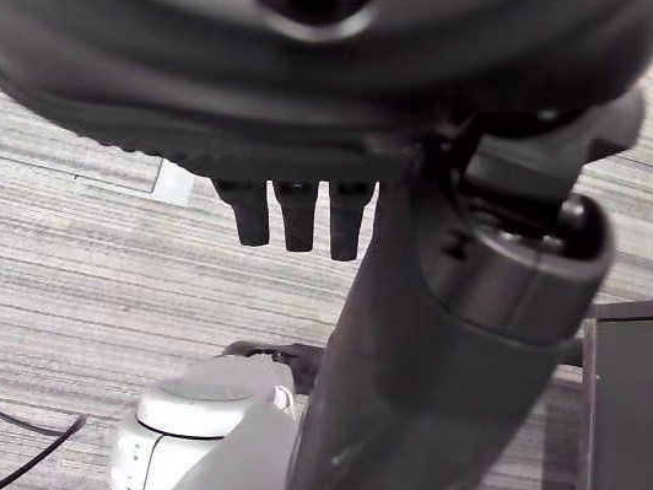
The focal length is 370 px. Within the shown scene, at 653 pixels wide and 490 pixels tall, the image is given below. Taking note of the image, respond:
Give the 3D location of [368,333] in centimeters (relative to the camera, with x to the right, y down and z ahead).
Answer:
(0.9, 1.8, 7.6)

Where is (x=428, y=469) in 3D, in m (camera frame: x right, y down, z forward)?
(0.022, 0.048, 0.079)

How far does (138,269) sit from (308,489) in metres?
0.594

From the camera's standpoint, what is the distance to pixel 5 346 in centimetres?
56.1

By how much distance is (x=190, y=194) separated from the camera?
2.166 feet

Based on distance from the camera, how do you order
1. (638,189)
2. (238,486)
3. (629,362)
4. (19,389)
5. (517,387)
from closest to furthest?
(517,387)
(238,486)
(629,362)
(19,389)
(638,189)

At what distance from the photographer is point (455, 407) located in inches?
2.60

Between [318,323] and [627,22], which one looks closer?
[627,22]

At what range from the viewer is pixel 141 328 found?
0.595 m

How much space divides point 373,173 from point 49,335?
0.676m

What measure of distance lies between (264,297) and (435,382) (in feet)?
1.914

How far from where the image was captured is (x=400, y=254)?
65 millimetres

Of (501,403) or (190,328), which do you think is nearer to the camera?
(501,403)

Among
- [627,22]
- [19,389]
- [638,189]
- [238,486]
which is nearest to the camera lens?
[627,22]

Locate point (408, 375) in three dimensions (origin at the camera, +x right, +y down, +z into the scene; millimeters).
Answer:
(15, 24, 68)

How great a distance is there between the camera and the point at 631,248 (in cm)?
73.1

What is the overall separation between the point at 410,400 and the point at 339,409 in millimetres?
23

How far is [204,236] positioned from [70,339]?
24.6 cm

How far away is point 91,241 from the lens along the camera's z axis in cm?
62.1

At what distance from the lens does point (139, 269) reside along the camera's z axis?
0.621 metres

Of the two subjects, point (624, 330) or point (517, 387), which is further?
point (624, 330)

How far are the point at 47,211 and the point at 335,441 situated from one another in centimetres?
70.5

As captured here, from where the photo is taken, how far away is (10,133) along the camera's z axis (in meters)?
0.645
